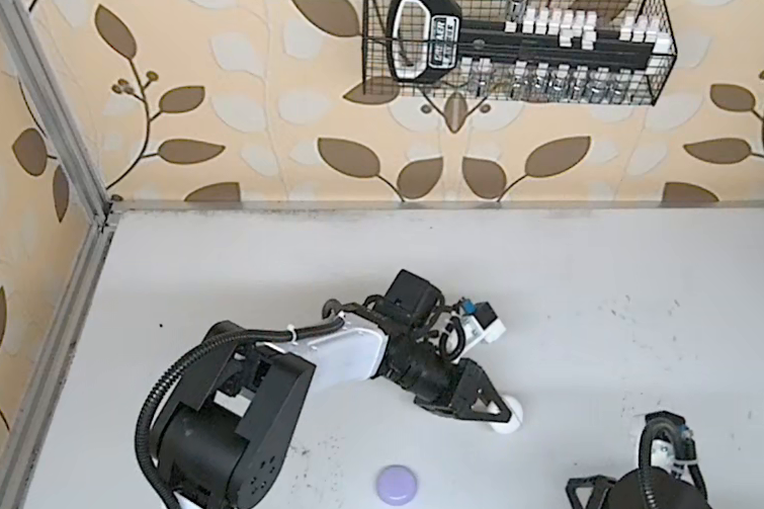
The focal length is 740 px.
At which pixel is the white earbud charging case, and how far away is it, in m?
(514, 423), 0.929 m
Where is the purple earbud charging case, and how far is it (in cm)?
(393, 484), 91.7 cm
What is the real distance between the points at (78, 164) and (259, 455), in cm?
81.3
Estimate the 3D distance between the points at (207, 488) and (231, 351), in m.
0.106
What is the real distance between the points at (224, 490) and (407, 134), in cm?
71.9
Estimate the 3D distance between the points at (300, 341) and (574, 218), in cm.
69.2
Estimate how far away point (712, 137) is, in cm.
114.5
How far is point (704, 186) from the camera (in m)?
1.238
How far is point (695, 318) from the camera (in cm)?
109.4
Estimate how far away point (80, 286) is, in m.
1.188
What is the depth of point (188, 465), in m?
0.572
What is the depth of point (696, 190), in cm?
124.3
